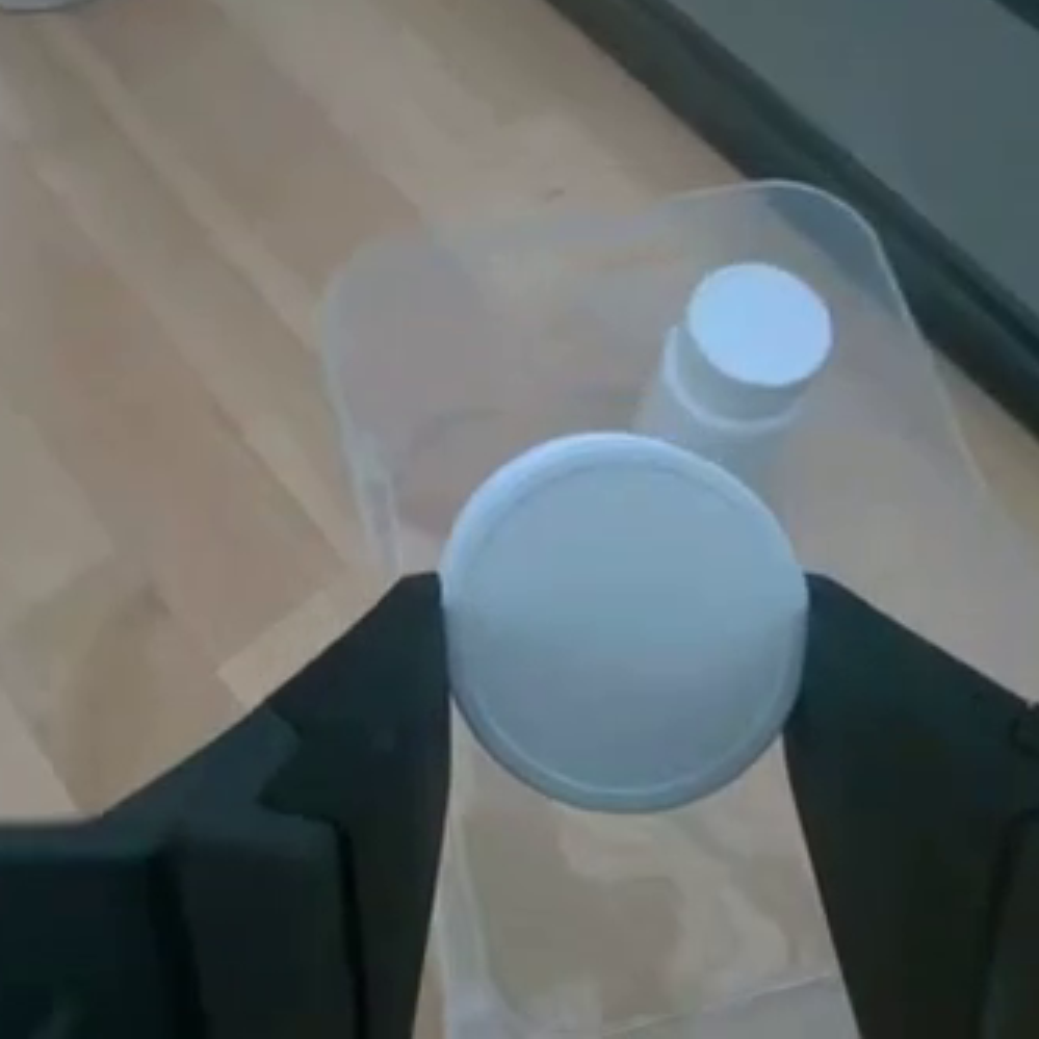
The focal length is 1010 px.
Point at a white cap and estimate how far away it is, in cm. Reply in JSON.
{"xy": [622, 588], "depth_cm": 9.8}
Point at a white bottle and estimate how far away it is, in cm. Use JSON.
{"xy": [747, 347], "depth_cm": 24.2}
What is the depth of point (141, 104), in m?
0.355
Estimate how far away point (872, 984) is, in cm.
7.5
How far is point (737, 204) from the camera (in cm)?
31.9
